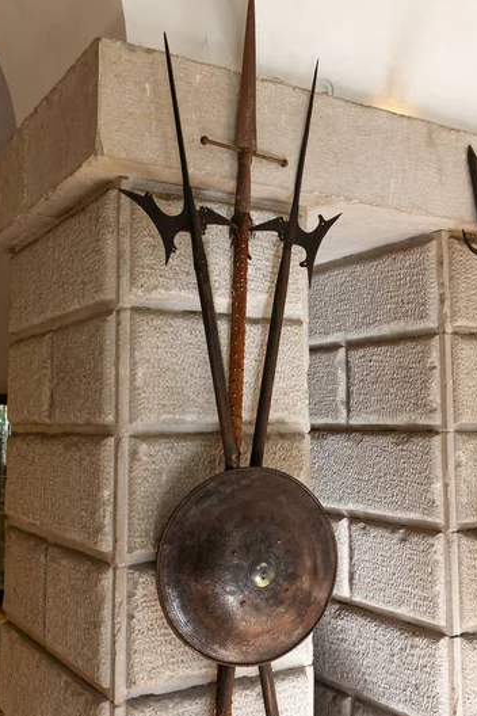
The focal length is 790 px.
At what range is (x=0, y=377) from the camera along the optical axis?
6.16 m

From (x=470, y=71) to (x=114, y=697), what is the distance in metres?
1.59

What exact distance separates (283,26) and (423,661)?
4.78 ft

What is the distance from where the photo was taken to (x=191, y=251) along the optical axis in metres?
1.54

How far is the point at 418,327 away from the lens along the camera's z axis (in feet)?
6.38

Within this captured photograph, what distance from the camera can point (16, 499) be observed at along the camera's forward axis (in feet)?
6.40

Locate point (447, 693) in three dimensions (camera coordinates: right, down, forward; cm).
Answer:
(47, 75, 180)

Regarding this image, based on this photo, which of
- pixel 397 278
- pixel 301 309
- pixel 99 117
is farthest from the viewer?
pixel 397 278

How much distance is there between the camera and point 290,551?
1457 millimetres

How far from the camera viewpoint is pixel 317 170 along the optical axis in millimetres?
1647

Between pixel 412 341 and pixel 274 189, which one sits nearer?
pixel 274 189

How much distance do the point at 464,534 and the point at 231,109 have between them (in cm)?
109

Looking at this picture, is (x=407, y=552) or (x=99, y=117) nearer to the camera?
(x=99, y=117)

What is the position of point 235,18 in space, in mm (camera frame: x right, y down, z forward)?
(-7, -714, 1652)

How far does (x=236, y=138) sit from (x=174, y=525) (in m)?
0.73

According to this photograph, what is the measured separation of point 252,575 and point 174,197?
0.72 metres

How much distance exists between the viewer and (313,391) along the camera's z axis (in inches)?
91.5

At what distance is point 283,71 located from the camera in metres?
1.71

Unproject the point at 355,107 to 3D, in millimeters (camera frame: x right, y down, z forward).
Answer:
(254, -542, 1707)

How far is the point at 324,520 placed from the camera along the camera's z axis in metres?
1.51

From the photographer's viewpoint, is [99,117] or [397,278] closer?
[99,117]

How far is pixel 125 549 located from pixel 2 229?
89cm

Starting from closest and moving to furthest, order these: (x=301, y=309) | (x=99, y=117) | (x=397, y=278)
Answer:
(x=99, y=117)
(x=301, y=309)
(x=397, y=278)
